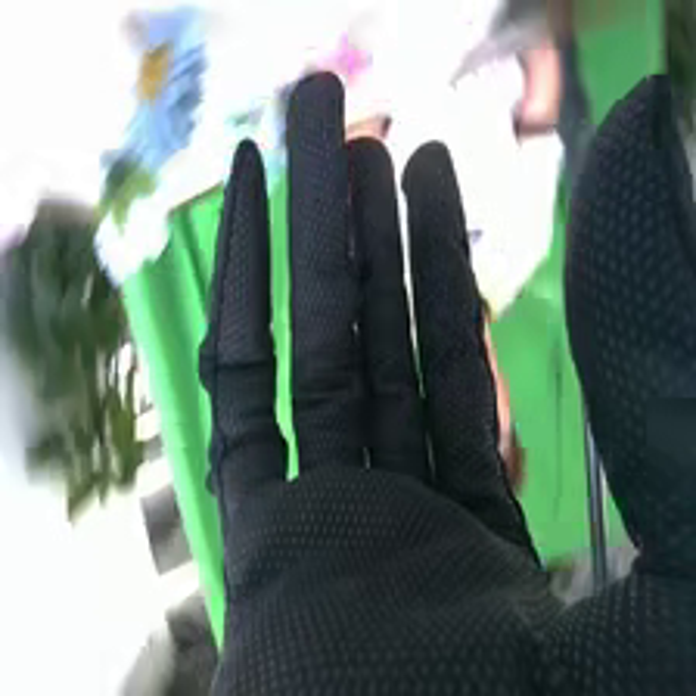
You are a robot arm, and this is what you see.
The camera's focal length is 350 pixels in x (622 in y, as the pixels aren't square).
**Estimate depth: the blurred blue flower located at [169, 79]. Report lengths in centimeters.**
13.6cm

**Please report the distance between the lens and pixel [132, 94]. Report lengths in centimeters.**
13.2cm

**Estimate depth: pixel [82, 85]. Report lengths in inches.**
4.8in

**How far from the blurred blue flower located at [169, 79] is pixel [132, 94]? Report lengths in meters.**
0.014m

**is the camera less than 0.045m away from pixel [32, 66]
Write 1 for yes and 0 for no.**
0

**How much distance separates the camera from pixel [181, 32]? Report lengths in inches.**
4.8in

